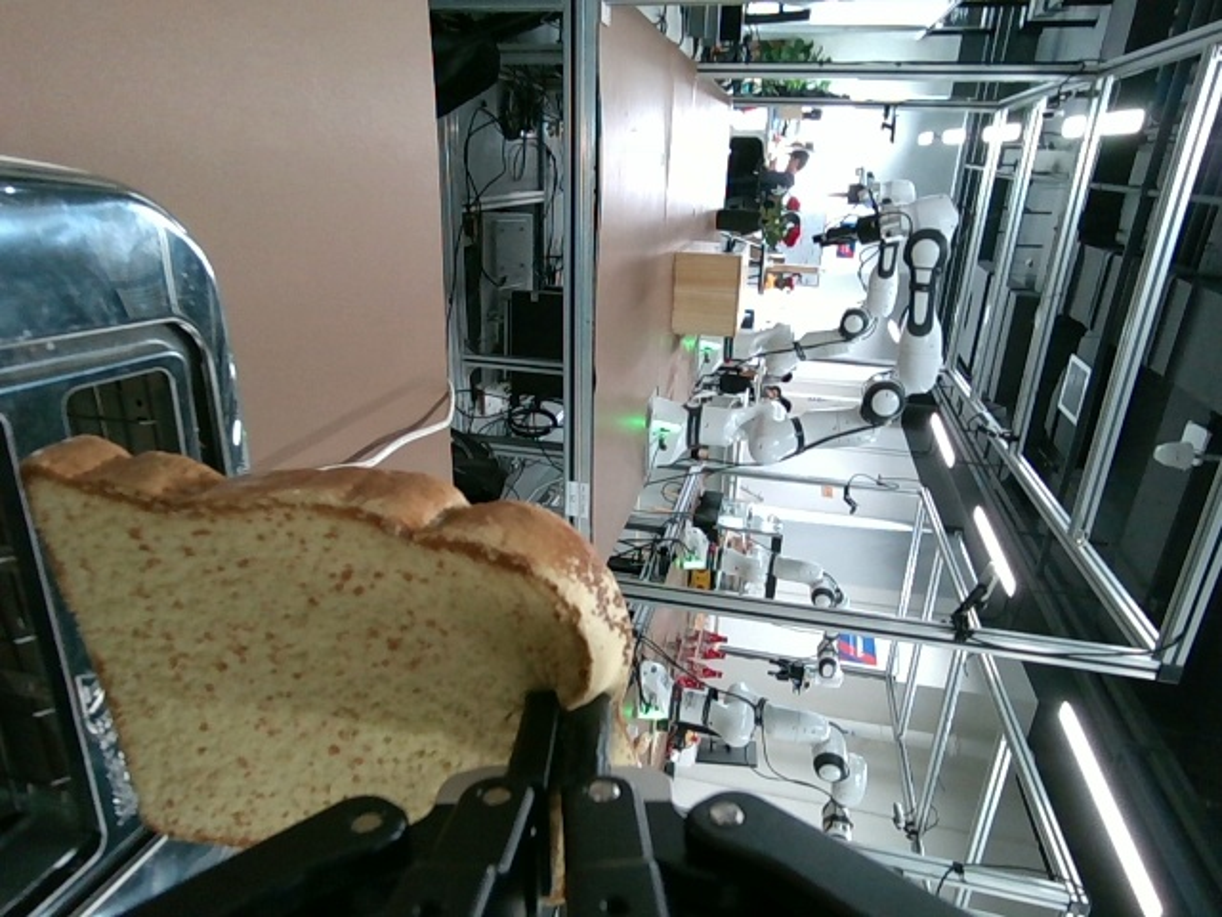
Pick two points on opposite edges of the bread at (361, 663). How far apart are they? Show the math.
Real size ≈ 12.2 cm
Edge pixels: (81, 632), (622, 692)
Apparent size = √((622 − 81)² + (692 − 632)²) = 544 px
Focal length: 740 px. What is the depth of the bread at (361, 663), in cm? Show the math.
Depth = focal length × real size ÷ apparent size = 740 × 12.2 ÷ 544 = 16.6 cm
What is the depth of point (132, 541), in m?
0.153
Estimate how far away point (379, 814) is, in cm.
10.9
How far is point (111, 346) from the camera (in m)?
0.204
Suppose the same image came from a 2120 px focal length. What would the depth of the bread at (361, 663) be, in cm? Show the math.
Depth = focal length × real size ÷ apparent size = 2120 × 12.2 ÷ 544 = 47.5 cm
